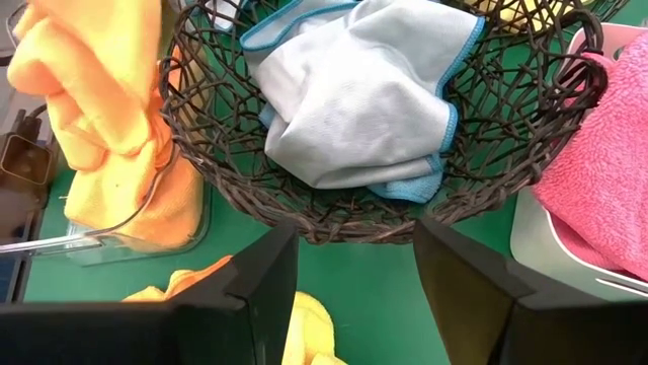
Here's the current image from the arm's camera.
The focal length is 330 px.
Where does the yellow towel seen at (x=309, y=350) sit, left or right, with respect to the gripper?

left

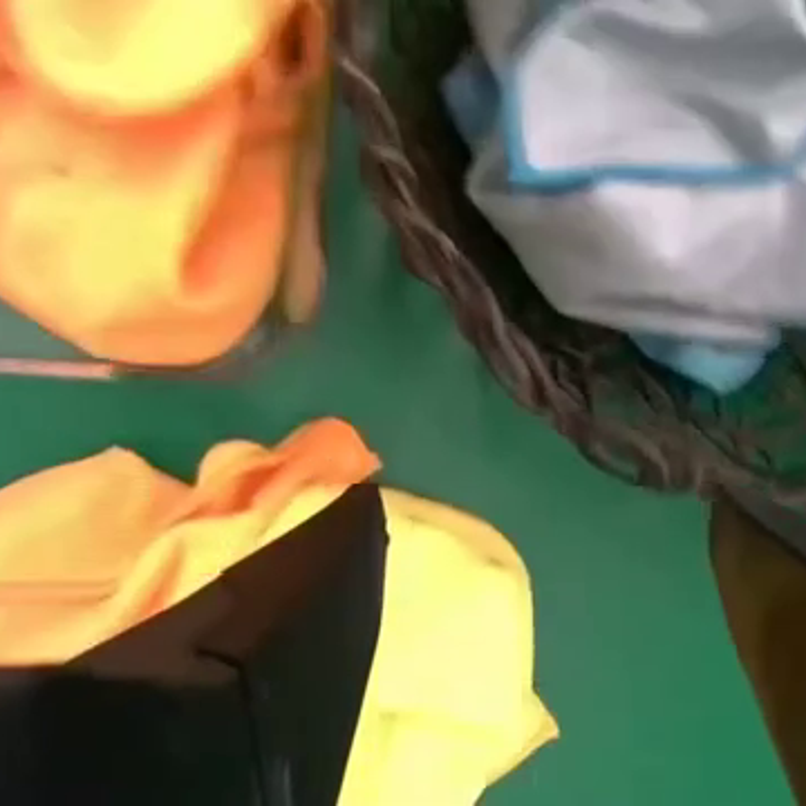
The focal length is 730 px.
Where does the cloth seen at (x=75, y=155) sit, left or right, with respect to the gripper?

left

